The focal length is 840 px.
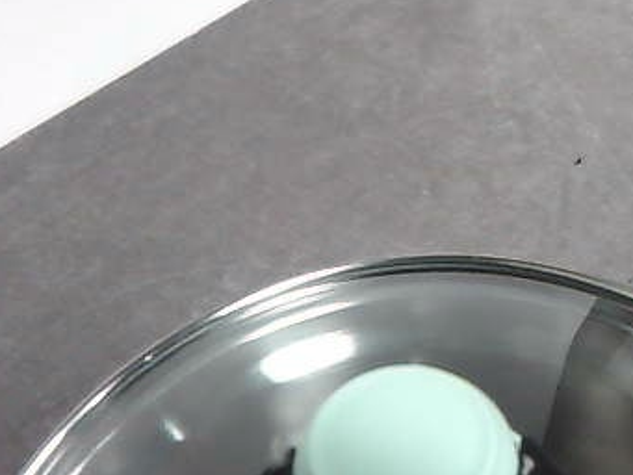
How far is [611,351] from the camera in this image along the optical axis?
177 millimetres

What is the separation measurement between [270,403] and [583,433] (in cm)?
6.9

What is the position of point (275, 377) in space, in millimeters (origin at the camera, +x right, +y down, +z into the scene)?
(-9, 31, 188)

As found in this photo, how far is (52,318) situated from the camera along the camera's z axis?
407 mm

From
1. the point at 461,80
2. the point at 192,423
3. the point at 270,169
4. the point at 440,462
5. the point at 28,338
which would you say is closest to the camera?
the point at 440,462

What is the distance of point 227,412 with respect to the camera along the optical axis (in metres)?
0.18

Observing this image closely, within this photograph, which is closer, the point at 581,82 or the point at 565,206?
the point at 565,206

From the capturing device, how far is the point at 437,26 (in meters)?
0.56

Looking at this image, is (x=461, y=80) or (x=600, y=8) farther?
(x=600, y=8)

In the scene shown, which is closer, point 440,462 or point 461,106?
point 440,462

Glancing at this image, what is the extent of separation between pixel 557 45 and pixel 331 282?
1.258ft

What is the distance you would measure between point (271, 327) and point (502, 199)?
0.26 metres

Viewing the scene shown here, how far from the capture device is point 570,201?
1.368 feet

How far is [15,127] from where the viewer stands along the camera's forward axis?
521 millimetres

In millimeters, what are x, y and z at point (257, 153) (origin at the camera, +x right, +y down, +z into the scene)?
(-33, -47, 482)

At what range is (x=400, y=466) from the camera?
0.11 meters

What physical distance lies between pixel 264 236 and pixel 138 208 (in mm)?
75

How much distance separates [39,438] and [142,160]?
7.24 inches

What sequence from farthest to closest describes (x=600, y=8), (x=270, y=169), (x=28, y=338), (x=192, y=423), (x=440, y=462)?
1. (x=600, y=8)
2. (x=270, y=169)
3. (x=28, y=338)
4. (x=192, y=423)
5. (x=440, y=462)

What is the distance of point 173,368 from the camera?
7.22 inches

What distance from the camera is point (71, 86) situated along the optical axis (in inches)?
21.19

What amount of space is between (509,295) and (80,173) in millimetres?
349

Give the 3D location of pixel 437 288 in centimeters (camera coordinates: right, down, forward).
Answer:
(2.8, 1.2, 19.4)
